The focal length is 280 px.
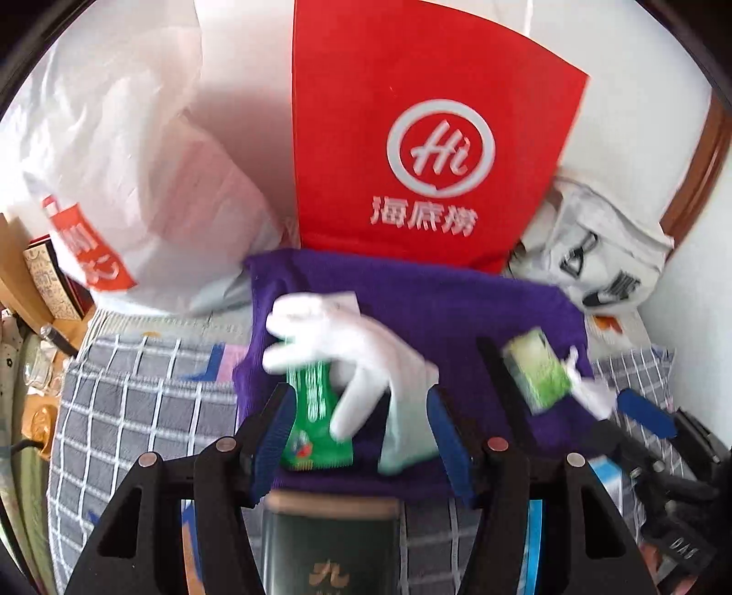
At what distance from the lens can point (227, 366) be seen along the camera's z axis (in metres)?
0.23

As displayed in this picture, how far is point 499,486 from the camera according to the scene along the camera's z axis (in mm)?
56

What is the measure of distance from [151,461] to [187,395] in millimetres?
173

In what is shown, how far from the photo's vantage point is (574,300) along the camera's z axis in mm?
291

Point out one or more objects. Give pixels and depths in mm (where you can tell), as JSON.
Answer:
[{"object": "green packet", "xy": [316, 412], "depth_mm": 179}, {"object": "purple cloth", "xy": [412, 302], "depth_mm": 278}, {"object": "dark green box", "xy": [330, 545], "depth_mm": 114}, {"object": "white plastic bag", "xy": [128, 174]}, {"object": "red paper bag", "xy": [412, 137], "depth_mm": 172}, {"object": "white glove", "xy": [348, 348], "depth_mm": 175}]

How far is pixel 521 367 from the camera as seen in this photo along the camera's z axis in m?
0.23

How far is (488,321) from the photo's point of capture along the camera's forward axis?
0.28m

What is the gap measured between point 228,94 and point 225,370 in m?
0.29

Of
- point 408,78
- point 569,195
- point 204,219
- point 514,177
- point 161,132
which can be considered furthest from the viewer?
point 569,195

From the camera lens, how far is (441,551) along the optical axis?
15.7cm

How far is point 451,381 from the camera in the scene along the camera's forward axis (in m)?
0.24

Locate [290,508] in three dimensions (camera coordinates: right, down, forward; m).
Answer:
(-0.039, 0.104, 0.125)

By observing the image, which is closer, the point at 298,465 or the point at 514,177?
the point at 298,465

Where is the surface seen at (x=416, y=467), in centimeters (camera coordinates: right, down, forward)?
(4.2, 11.4, 19.1)

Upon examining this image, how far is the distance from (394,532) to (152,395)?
0.23 meters

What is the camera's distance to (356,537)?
4.67 inches

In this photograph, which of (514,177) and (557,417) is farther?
(557,417)

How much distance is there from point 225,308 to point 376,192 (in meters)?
0.18
